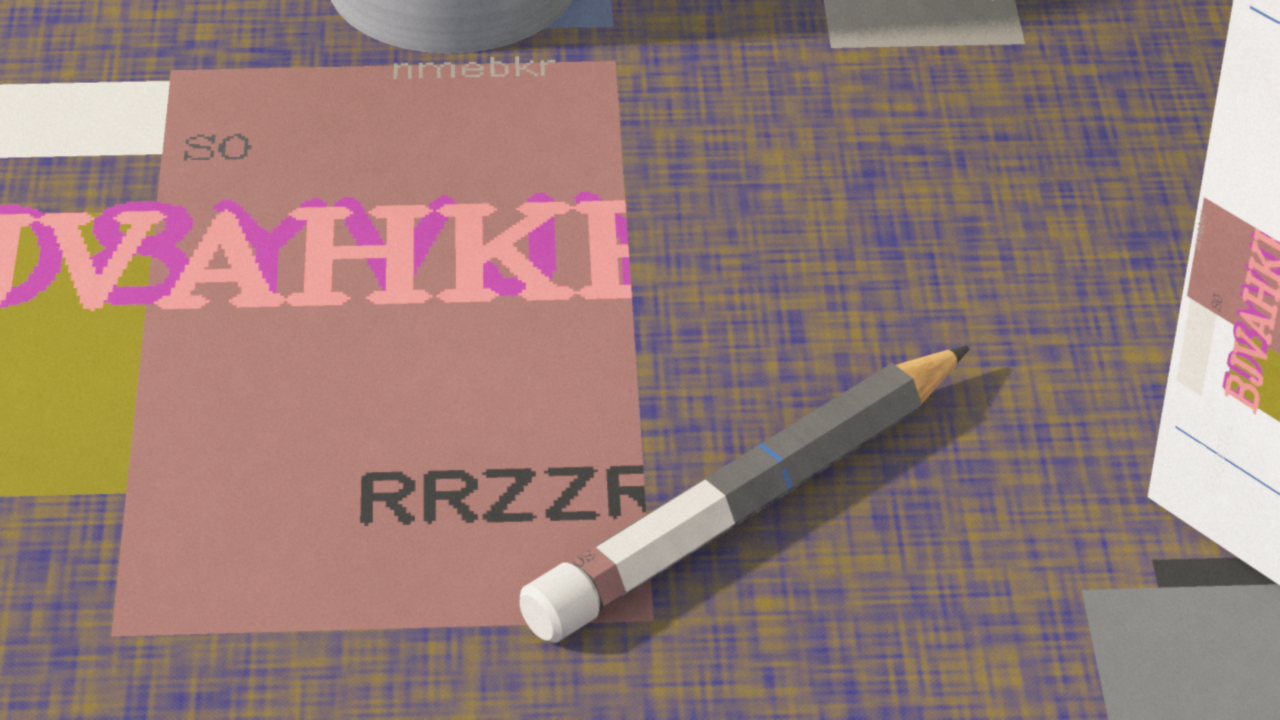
Question: Tell me how far into the scene the pencil at pixel (729, 496) sits, measured from the camera. Give it in cm.
Answer: 48.7 centimetres

Question: For this image, determine the depth of the spot at (776, 689). Give it in cm.
Answer: 46.9 centimetres

Question: In three-dimensional space, how far apart are the spot at (1266, 310) and the pencil at pixel (729, 496)? Give it in cm.
Answer: 8.9 centimetres

Question: From this vantage point, how far off is the spot at (730, 183)? Give it in cm.
Answer: 55.7 centimetres

Question: distance camera the spot at (71, 431)
Give it in cm.
Answer: 50.9 centimetres

